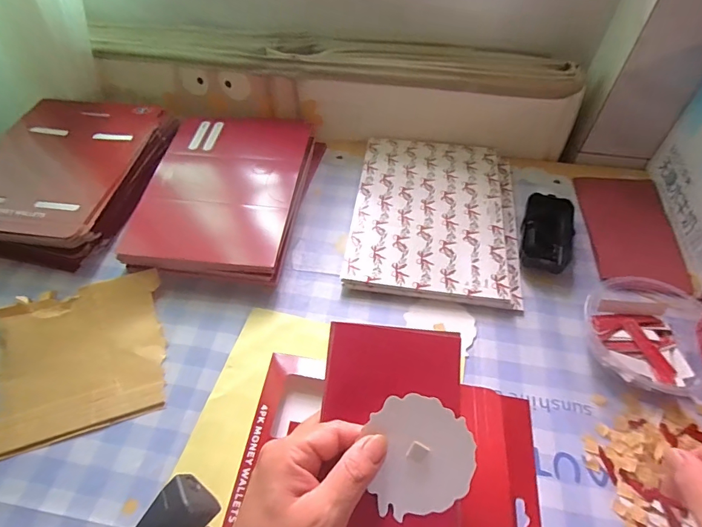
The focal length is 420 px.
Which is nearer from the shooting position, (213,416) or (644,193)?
(213,416)

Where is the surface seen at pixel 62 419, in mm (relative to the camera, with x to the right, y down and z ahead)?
(-254, 137, 350)

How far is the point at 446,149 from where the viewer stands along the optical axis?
595 mm

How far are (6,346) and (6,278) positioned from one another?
9.9 centimetres

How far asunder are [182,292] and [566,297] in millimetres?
409

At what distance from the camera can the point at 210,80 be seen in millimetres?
604

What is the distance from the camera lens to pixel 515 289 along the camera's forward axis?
456mm

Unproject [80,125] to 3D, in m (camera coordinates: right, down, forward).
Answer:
(-0.376, -0.190, 0.571)

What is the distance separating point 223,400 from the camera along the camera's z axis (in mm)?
366

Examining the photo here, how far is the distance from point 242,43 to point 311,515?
581 millimetres

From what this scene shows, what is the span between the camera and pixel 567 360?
40.9 cm

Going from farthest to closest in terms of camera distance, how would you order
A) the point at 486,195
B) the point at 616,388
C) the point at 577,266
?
the point at 486,195, the point at 577,266, the point at 616,388

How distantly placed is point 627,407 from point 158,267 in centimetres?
47.4

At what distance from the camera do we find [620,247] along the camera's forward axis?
514 mm

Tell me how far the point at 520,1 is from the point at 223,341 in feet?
2.306

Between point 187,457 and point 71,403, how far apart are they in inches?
4.87

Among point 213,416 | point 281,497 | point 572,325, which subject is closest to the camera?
point 281,497

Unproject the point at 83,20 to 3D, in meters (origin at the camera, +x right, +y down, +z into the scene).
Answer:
(-0.366, -0.331, 0.570)

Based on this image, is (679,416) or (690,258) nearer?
(679,416)

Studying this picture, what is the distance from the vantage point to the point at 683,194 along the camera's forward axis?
506 mm

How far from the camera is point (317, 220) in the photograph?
0.527 m

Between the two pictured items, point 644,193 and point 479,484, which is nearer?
point 479,484

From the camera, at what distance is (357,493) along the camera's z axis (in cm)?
22.9
